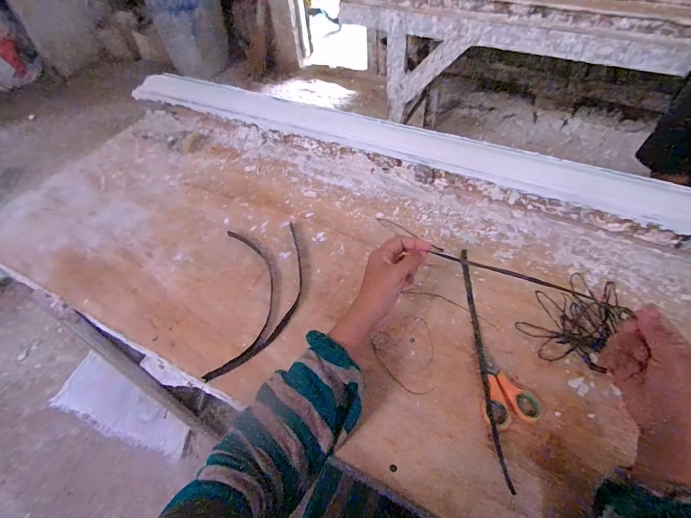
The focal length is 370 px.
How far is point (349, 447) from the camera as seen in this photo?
41.9cm

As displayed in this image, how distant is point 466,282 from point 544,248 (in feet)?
0.477

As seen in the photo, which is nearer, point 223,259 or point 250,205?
point 223,259

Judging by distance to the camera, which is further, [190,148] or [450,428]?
[190,148]

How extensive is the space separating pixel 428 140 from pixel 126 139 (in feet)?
2.234

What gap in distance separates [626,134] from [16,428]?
10.271 ft

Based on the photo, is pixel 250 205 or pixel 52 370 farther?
pixel 52 370

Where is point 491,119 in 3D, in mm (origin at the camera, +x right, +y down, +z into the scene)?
(925, -885, 2365)

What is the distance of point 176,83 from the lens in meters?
0.971

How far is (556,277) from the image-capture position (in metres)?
0.551

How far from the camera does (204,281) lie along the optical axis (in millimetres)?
586

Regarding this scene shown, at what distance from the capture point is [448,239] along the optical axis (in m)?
0.612

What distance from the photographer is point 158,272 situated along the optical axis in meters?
0.601

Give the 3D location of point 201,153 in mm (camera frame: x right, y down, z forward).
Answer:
(-310, -227, 801)

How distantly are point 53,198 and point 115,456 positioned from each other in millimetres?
919

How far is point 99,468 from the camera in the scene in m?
1.194

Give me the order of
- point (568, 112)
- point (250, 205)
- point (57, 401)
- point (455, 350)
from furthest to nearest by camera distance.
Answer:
point (568, 112) > point (57, 401) > point (250, 205) > point (455, 350)

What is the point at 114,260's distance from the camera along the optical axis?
0.626 meters

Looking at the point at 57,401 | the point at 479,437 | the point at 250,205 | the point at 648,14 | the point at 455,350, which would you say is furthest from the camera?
the point at 57,401

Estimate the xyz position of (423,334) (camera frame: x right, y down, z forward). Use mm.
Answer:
(106, 104, 509)

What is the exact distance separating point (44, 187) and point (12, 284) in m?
1.281

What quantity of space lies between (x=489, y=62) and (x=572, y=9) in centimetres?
136.2

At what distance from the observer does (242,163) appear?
777 millimetres
